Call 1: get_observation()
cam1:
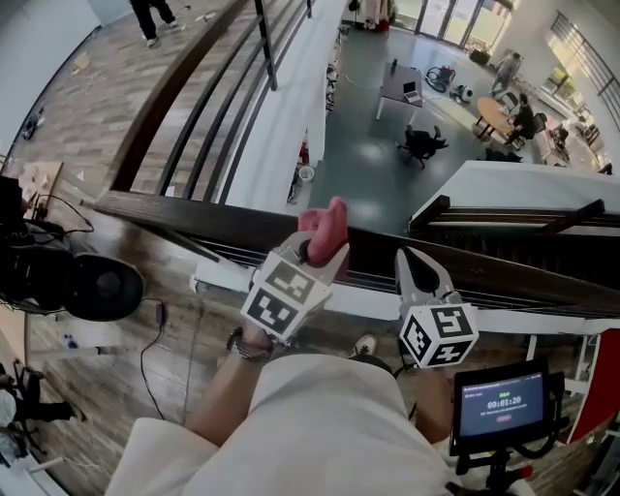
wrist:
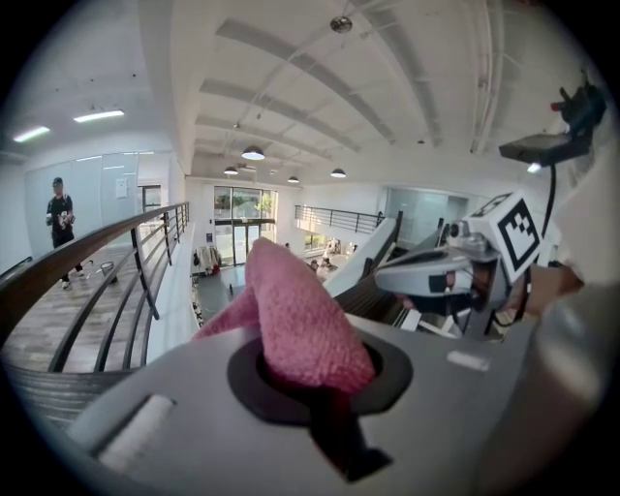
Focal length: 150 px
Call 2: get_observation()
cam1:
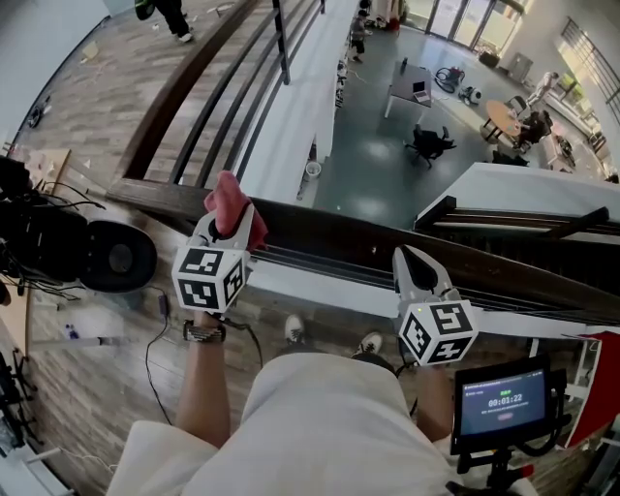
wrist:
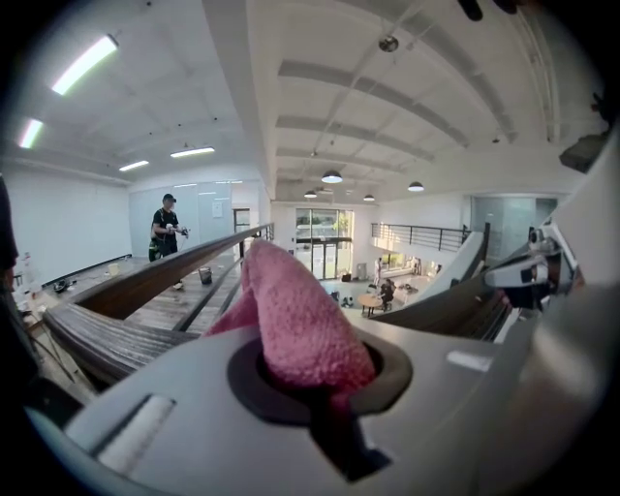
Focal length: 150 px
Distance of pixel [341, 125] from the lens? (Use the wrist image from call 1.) 3.7 metres
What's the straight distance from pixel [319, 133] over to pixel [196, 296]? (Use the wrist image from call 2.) 4.7 metres
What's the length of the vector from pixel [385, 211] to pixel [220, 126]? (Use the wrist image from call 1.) 6.9 metres
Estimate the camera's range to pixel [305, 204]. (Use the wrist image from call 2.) 7.3 metres
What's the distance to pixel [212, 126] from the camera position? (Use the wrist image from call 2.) 2.7 metres
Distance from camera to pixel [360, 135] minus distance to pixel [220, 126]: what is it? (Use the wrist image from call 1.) 1.0 metres
